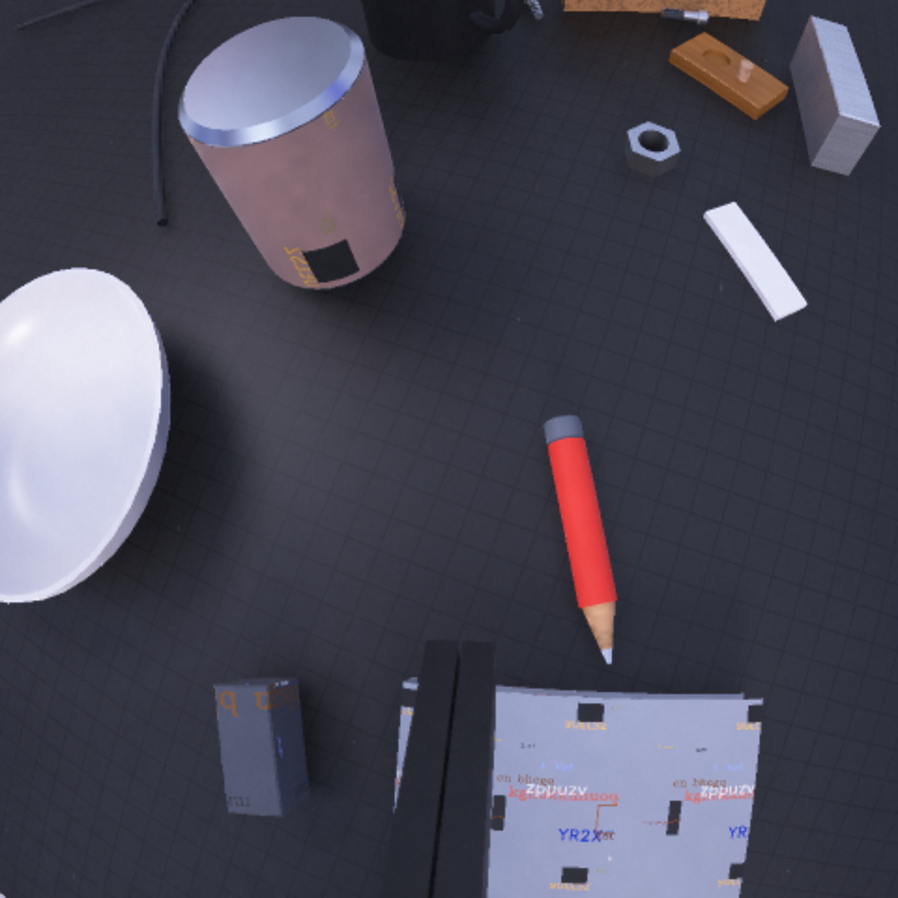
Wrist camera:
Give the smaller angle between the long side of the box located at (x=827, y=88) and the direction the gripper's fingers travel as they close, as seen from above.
83°
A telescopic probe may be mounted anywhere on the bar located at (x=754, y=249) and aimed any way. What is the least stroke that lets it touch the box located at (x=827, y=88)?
0.07 meters
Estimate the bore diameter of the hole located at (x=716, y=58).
0.02 meters
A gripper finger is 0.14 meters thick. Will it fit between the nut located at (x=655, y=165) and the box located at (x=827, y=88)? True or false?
False
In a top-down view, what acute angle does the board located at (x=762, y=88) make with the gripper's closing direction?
45°
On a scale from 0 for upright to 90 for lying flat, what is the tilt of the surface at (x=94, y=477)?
90°
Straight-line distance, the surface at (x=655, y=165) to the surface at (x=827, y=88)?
0.12 meters
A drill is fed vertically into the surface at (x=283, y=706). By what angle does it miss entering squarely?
90°
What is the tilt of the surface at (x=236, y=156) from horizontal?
90°
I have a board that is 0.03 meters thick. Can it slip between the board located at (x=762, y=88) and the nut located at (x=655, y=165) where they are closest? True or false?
True
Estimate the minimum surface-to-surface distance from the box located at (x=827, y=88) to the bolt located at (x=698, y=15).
0.06 meters
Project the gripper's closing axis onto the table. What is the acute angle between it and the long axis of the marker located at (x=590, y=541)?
79°
